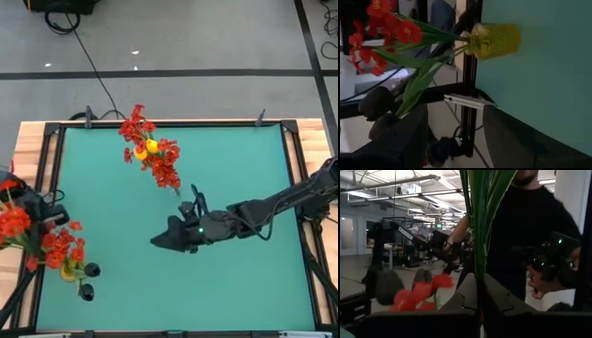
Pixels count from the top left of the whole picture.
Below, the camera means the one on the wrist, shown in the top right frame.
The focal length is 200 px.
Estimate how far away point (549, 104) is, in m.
0.33
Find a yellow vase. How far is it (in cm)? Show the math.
Pixel: (496, 40)
Edges: (468, 41), (520, 41)
Size in the image = 520 - 468 = 52 px
Physical size: about 9.7 cm
Depth = focal length * physical size / size in the image = 200 * 9.7 / 52 = 37.3 cm
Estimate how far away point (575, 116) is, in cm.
28.9
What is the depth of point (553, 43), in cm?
30.6
